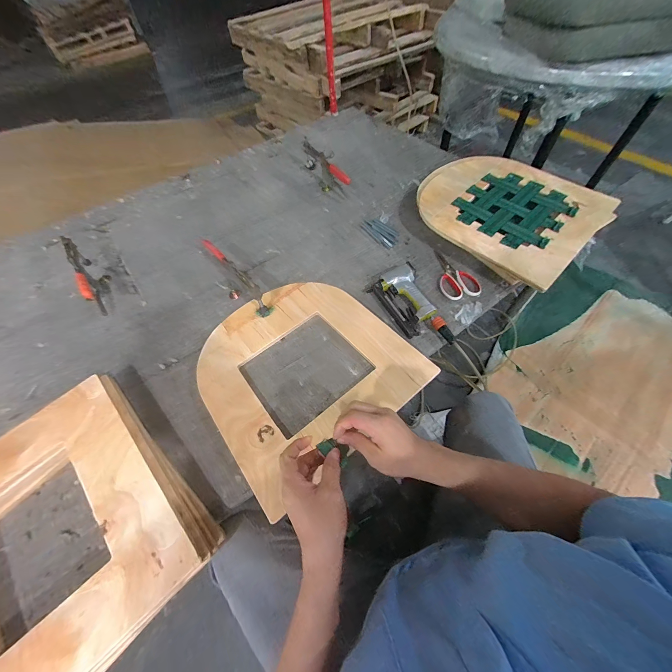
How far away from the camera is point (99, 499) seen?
48.8cm

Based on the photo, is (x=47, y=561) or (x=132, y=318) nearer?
(x=47, y=561)

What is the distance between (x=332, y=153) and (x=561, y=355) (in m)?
1.263

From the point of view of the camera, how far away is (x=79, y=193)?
1891mm

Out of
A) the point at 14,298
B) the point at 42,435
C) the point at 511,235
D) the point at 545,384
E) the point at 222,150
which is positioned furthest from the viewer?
the point at 222,150

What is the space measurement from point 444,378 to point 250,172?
3.750 ft

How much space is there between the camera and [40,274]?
2.915ft

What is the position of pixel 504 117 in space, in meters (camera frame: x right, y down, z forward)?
(1.059, -1.371, 1.783)

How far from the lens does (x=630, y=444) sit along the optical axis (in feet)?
3.241

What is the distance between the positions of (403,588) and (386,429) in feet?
0.555

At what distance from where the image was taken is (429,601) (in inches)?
10.64

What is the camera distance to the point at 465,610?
233 millimetres

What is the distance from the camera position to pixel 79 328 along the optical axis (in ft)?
2.518

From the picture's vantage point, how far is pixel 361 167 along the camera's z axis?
3.636ft

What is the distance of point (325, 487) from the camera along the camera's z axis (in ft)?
1.201

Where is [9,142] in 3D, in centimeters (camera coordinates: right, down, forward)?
(-190.9, -113.3, 166.3)

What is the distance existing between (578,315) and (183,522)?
1.535 m

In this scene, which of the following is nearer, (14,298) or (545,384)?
(14,298)

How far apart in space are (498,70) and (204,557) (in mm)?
1702

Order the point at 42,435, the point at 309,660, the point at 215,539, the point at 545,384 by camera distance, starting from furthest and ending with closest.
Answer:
the point at 545,384 → the point at 42,435 → the point at 215,539 → the point at 309,660

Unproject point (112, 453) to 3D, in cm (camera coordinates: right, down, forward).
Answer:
(-41.3, 21.8, 52.7)

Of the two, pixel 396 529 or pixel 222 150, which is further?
pixel 222 150

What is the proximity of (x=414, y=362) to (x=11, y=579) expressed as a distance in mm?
837
